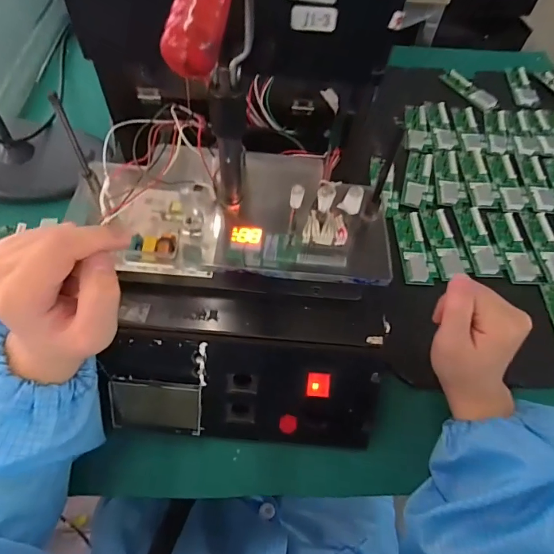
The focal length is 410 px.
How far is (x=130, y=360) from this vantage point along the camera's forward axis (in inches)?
16.18

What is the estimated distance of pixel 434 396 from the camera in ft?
1.211

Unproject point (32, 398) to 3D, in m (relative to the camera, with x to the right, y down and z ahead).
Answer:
(-0.152, 0.075, 0.254)

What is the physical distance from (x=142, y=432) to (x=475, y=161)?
518 mm

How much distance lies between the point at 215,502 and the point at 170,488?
0.638 feet

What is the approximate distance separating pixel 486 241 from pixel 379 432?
0.851ft

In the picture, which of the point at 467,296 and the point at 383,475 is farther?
the point at 383,475

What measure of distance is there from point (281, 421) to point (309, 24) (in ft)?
0.933

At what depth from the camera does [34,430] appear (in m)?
0.254

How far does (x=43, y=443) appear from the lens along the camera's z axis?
10.02 inches

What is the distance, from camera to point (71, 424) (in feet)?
0.885

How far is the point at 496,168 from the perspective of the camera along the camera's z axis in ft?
1.781

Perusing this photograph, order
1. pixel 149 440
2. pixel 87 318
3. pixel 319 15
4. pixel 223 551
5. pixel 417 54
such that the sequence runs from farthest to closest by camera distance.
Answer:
pixel 417 54 → pixel 223 551 → pixel 149 440 → pixel 319 15 → pixel 87 318

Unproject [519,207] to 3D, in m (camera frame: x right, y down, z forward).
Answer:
(0.300, -0.086, 0.507)

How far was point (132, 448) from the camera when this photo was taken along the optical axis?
0.338m

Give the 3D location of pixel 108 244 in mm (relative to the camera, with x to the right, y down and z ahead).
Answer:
(-91, -18, 222)

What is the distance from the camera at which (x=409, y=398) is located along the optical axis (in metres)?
0.377

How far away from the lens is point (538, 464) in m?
0.280

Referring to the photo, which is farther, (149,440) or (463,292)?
(149,440)

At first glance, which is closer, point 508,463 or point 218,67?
point 218,67

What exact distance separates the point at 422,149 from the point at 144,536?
59.2 centimetres

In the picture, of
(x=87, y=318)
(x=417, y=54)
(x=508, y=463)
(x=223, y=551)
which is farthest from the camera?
(x=417, y=54)

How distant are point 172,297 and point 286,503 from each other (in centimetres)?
35.4
